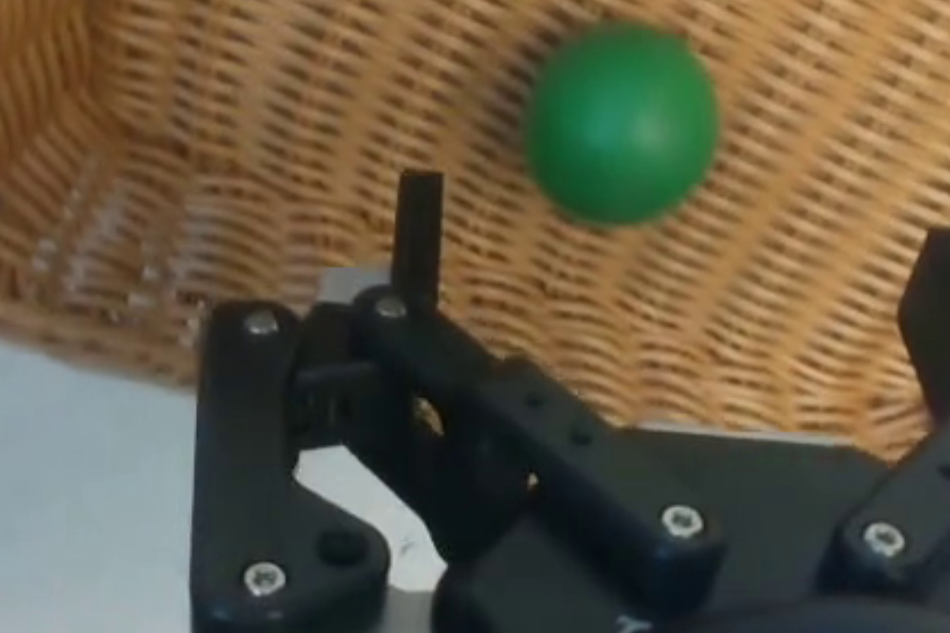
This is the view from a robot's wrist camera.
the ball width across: 43 mm.
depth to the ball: 295 mm.
